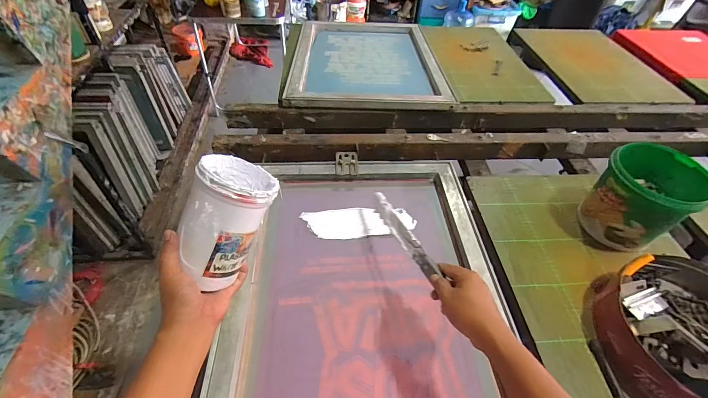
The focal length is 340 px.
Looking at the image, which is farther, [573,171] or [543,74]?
[543,74]

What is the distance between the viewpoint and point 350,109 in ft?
3.05

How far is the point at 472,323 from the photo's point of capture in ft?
1.32

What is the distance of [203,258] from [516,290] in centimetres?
54.3

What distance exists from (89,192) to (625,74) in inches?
82.60

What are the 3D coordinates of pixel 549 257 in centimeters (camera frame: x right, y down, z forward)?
(39.1, 11.7, 67.7)

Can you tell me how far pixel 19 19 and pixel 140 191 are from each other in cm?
91.2

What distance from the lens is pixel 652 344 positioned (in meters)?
0.53

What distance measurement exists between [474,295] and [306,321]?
28.5cm

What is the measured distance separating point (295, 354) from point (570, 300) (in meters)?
0.49

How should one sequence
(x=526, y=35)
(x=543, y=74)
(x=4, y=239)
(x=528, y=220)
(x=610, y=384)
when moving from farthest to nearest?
1. (x=526, y=35)
2. (x=543, y=74)
3. (x=4, y=239)
4. (x=528, y=220)
5. (x=610, y=384)

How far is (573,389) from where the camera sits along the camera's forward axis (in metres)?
0.52

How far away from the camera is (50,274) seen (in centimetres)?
98.8

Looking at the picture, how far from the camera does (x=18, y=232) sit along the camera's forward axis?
2.886 ft

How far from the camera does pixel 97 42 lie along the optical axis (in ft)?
4.88

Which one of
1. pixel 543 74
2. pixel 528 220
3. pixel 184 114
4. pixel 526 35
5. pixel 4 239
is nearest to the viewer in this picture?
pixel 528 220

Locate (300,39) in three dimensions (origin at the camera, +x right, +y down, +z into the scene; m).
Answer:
(-0.192, -0.576, 1.223)

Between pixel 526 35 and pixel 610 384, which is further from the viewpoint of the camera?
pixel 526 35

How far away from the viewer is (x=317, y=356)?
52.9cm

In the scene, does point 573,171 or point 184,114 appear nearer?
point 573,171

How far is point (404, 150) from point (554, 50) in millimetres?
1007

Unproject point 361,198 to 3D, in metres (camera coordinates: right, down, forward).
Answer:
(0.017, -0.001, 0.754)

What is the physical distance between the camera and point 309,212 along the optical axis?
0.73m
